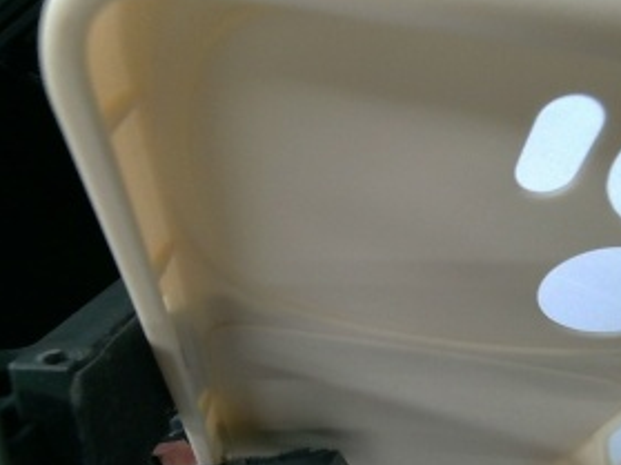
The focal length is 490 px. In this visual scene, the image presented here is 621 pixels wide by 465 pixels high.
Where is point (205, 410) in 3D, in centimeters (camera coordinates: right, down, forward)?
(-1.8, 3.2, 8.7)

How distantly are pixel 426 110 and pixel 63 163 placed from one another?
995 millimetres

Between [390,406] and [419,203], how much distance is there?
0.04 m

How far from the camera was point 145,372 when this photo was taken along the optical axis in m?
0.08

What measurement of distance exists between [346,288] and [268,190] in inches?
0.76

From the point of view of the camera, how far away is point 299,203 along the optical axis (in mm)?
65

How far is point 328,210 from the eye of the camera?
0.06m

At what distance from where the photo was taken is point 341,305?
0.07 meters

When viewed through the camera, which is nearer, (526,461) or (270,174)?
(270,174)

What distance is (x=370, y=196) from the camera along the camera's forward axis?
6.2 cm

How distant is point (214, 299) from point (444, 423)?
0.162ft

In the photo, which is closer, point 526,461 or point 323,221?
point 323,221

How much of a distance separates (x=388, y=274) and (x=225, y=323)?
2.8cm

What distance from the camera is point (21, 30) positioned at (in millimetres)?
819

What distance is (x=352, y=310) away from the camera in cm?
7.4

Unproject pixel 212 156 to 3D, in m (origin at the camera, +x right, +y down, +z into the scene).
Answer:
(-0.012, -0.009, 0.062)

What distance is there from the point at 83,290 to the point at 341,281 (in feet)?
3.30

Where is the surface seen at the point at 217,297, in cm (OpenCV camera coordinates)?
(-1.4, 1.0, 7.6)

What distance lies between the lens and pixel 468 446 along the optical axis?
9.3 centimetres

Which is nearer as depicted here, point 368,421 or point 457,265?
point 457,265

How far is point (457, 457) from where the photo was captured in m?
0.10
